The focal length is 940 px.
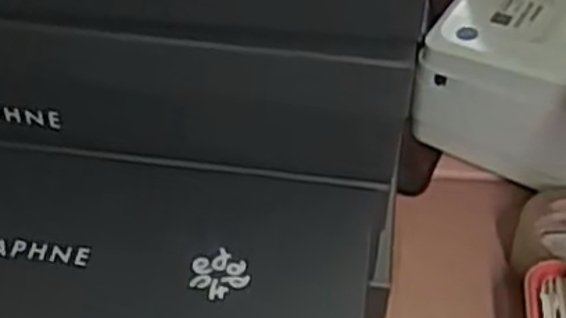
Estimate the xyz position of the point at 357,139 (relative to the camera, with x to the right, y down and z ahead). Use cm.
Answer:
(4.3, -1.1, 54.9)

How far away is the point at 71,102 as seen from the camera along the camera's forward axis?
564 mm

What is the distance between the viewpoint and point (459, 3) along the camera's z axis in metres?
0.830

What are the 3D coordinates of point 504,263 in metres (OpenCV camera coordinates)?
(0.187, 0.088, 0.794)

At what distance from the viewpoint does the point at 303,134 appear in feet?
1.804

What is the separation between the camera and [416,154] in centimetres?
86.7

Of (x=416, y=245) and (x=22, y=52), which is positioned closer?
(x=22, y=52)

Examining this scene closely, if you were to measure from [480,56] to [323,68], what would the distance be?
0.290 m

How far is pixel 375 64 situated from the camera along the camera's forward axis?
20.45 inches

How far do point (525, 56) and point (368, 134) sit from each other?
27.7cm

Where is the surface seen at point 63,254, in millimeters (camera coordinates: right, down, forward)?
(-127, 55, 536)

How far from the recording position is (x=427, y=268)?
31.52 inches

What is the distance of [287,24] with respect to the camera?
0.516m

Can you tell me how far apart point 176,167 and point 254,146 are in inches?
2.14

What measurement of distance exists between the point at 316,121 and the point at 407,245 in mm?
308

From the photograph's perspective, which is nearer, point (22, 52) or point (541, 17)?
point (22, 52)

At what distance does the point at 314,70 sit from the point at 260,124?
0.174 feet

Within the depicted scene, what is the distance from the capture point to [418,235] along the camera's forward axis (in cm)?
82.1

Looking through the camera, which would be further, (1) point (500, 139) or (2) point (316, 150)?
(1) point (500, 139)

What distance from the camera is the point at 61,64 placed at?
54.4 cm

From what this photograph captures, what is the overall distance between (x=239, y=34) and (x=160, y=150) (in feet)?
0.349
